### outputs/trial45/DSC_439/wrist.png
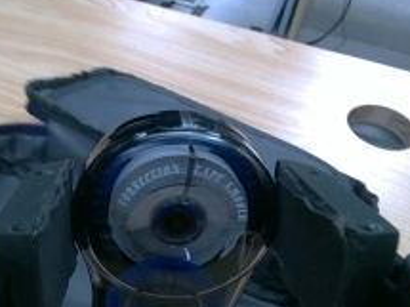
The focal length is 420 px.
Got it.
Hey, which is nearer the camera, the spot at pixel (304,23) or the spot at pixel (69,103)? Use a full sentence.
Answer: In the depth comparison of the spot at pixel (304,23) and the spot at pixel (69,103), the closer one is the spot at pixel (69,103).
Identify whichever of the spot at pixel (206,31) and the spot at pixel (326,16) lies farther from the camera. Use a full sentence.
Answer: Measured from the camera, the farther of the spot at pixel (206,31) and the spot at pixel (326,16) is the spot at pixel (326,16).
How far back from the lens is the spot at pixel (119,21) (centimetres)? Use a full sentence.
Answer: Looking through the camera, the spot at pixel (119,21) is about 39.3 cm away.
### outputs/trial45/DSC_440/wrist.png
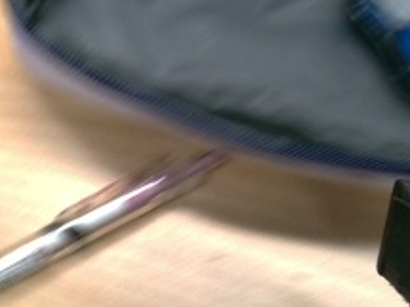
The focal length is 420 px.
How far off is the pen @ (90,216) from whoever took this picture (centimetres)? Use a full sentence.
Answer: Seen from the camera, the pen @ (90,216) lies at a depth of 13.4 cm.
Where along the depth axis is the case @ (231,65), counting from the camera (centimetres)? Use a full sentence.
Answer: The case @ (231,65) is at a depth of 16.6 cm.
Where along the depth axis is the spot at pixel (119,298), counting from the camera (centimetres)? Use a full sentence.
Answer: In this image, the depth of the spot at pixel (119,298) is roughly 12.7 cm.
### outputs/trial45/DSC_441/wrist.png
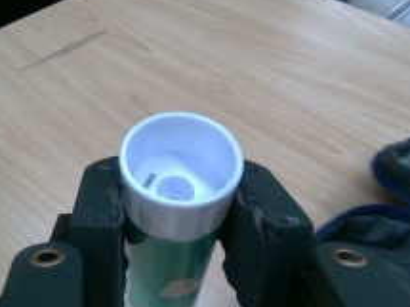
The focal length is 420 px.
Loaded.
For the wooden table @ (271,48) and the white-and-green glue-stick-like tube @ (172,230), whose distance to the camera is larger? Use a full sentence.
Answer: Comparing how far the wooden table @ (271,48) and the white-and-green glue-stick-like tube @ (172,230) are from the camera, the farther is the wooden table.
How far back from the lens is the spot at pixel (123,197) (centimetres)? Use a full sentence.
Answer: The spot at pixel (123,197) appears at a camera distance of 8.7 cm.
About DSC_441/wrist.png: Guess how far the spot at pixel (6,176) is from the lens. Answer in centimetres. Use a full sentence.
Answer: The z-distance from the camera to the spot at pixel (6,176) is 25.3 cm.
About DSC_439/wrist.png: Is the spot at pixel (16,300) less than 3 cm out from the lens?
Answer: nope
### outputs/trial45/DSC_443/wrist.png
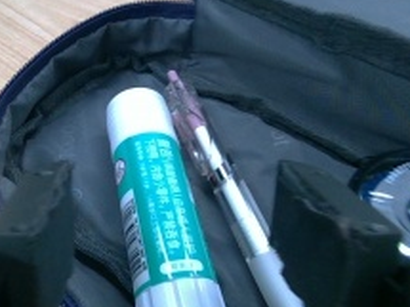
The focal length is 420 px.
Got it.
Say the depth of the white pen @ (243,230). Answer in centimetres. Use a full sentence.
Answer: From the viewpoint of this photo, the white pen @ (243,230) is 14.5 cm away.
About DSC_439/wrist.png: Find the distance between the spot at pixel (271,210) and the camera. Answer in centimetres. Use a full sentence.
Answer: The range from the camera to the spot at pixel (271,210) is 9.6 cm.
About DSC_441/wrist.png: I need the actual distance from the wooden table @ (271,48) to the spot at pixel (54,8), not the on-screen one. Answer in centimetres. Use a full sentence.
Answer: Taking depth into account, the wooden table @ (271,48) and the spot at pixel (54,8) are 21.2 cm apart.
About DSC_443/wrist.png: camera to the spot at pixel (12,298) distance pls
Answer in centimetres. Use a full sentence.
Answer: Along the camera's viewing axis, the spot at pixel (12,298) is 6.4 cm out.
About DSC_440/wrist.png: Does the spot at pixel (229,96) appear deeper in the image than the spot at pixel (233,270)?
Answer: yep
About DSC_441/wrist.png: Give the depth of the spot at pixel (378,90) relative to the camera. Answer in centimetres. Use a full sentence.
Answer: Relative to the camera, the spot at pixel (378,90) sits at a depth of 34.5 cm.
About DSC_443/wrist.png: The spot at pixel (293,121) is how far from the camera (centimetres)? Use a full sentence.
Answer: The spot at pixel (293,121) appears at a camera distance of 17.9 cm.
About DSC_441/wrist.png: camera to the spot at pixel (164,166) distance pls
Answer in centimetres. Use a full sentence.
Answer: Measured from the camera, the spot at pixel (164,166) is 9.6 cm away.
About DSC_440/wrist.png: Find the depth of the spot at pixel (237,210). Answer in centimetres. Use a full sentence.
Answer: The camera sees the spot at pixel (237,210) at a depth of 14.4 cm.
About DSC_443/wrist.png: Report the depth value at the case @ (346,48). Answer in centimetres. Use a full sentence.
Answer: The camera's distance to the case @ (346,48) comes out to 15.9 cm.
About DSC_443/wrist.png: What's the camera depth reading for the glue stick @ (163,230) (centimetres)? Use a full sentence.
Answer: The distance from the camera to the glue stick @ (163,230) is 12.2 cm.
